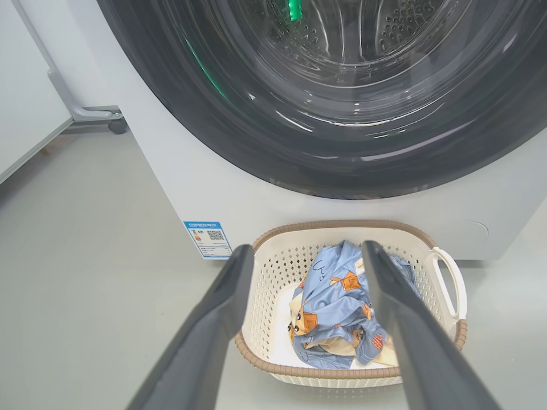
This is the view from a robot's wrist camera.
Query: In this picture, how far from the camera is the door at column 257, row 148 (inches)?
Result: Around 13.6 in.
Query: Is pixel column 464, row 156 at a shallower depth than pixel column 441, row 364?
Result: No
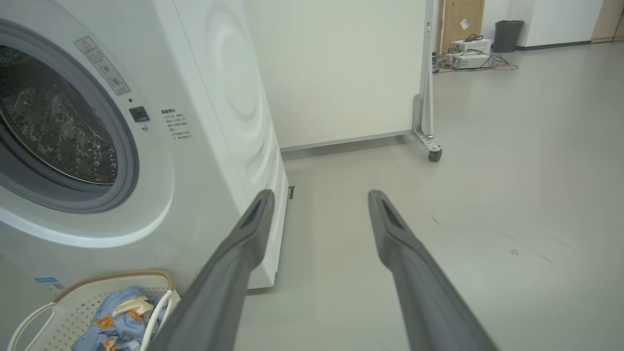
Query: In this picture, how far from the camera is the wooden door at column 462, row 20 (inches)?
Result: Around 94.0 in.
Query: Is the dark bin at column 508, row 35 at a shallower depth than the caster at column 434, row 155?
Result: No
